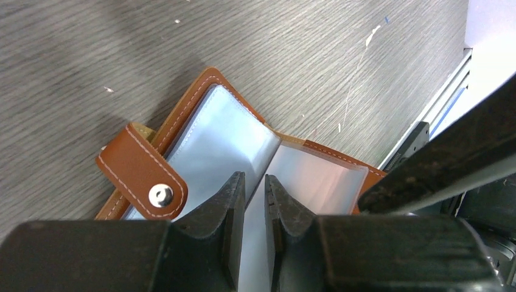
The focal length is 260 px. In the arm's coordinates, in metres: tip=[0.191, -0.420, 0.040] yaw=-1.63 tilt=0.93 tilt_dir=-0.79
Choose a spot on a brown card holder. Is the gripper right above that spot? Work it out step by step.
Brown card holder: at (131, 162)
Where the gripper would land: (230, 170)
Gap right in the image ≈ -0.063 m
Gap up in the image ≈ 0.021 m
Image right, in the arm's axes = (cos(yaw), sin(yaw)) = (cos(-1.63), sin(-1.63)) = (-0.059, -0.998)
Image up, in the arm's axes = (-sin(yaw), cos(yaw)) = (0.998, -0.059)
Move = gap right × image right + gap up × image up = -0.063 × (-0.059, -0.998) + 0.021 × (0.998, -0.059) = (0.025, 0.062) m
Goal = tip + move = (0.191, -0.420) + (0.025, 0.062) = (0.216, -0.358) m
Length of the move = √(0.025² + 0.062²) = 0.067 m
Lined up (within 0.02 m)? 0.067 ≥ 0.02, so no
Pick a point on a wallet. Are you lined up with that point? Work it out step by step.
Wallet: at (215, 140)
Where the gripper would land: (230, 170)
Gap right in the image ≈ -0.018 m
Gap up in the image ≈ 0.023 m
Image right, in the arm's axes = (cos(yaw), sin(yaw)) = (cos(-1.63), sin(-1.63)) = (-0.059, -0.998)
Image up, in the arm's axes = (-sin(yaw), cos(yaw)) = (0.998, -0.059)
Move = gap right × image right + gap up × image up = -0.018 × (-0.059, -0.998) + 0.023 × (0.998, -0.059) = (0.024, 0.017) m
Goal = tip + move = (0.191, -0.420) + (0.024, 0.017) = (0.215, -0.403) m
Length of the move = √(0.024² + 0.017²) = 0.029 m
Lined up (within 0.02 m)? 0.029 ≥ 0.02, so no
